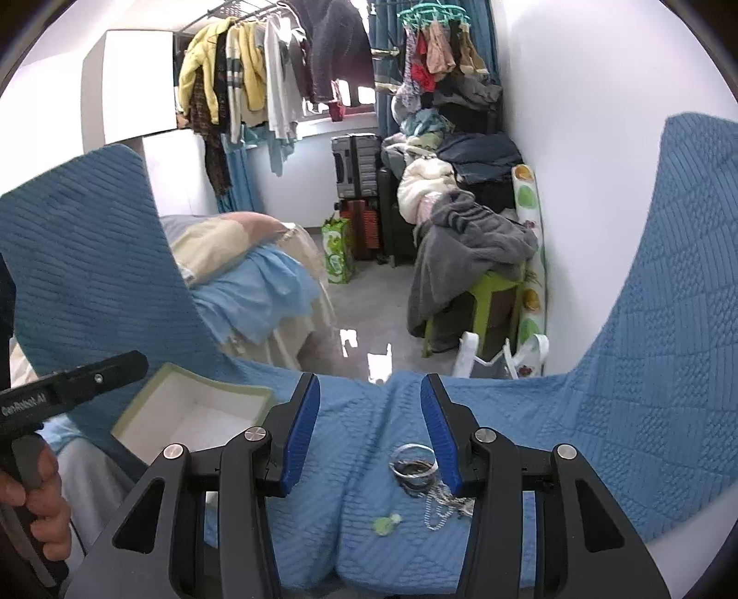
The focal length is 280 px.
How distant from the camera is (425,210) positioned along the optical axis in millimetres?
1102

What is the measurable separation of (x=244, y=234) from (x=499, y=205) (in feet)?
2.892

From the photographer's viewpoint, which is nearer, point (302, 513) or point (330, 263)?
point (302, 513)

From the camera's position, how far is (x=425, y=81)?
878 millimetres

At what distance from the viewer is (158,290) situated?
406mm

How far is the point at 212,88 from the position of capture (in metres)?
0.972

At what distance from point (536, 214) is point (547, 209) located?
0.065m

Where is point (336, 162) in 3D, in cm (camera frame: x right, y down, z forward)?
(-17.3, -85.7, 151.2)

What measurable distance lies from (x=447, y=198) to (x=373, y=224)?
0.898 meters

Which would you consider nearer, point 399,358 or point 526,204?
point 526,204

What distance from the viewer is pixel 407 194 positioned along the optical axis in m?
1.235

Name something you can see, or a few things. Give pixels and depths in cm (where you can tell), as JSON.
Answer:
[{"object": "blue quilted cover", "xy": [646, 369]}, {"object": "clothes-heaped green stool", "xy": [485, 286], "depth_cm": 72.5}, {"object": "bangles", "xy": [413, 463]}, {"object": "floor", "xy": [369, 295], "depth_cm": 151.6}, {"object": "bed", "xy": [258, 277], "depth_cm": 70.9}]

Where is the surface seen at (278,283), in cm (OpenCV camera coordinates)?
(-24.5, -6.7, 76.7)

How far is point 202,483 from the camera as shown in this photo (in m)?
0.061

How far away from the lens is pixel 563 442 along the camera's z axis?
324mm

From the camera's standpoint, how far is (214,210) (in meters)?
2.246

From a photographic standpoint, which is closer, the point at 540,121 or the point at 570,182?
the point at 570,182

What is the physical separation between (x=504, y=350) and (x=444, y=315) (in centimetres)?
32.6
